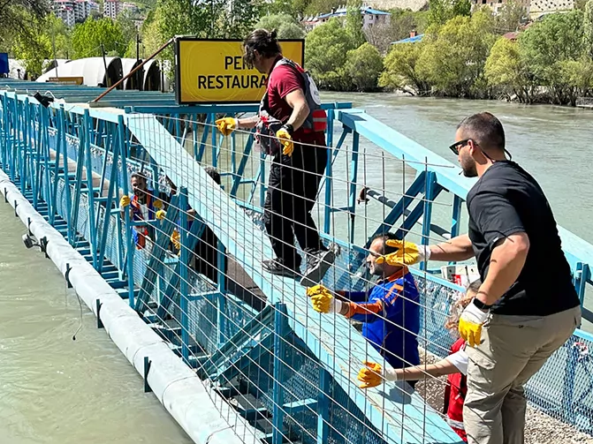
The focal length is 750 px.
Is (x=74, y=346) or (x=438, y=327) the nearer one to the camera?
(x=438, y=327)

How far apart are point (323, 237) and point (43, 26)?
118 ft

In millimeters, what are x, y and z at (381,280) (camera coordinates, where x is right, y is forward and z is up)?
(516, 4689, -361)

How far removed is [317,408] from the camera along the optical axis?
419 cm

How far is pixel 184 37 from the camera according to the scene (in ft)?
22.5

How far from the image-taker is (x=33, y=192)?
1125 cm

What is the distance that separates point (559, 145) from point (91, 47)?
4527 cm

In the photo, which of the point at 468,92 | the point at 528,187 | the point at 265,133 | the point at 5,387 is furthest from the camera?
the point at 468,92

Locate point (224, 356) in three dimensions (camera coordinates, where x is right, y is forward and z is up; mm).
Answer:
(-488, 5050, -914)

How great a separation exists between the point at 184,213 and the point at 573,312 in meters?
3.07

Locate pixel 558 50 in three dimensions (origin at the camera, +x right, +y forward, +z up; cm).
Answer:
(1758, 5349, 1158)

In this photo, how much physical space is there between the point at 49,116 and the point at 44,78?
70.9 ft

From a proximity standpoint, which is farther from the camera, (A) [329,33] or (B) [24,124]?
(A) [329,33]

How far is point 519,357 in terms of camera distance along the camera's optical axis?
2852 mm

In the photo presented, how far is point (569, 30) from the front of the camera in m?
54.3

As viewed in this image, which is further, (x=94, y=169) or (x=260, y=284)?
(x=94, y=169)

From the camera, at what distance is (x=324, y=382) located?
13.1ft

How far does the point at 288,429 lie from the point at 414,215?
7.55 feet

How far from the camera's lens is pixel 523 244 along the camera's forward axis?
8.57 ft

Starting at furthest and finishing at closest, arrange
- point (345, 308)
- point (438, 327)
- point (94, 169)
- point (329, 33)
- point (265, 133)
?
point (329, 33) > point (94, 169) > point (438, 327) > point (265, 133) > point (345, 308)

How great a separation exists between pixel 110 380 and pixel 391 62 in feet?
195

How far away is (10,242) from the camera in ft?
46.1

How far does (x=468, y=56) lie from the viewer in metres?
58.8
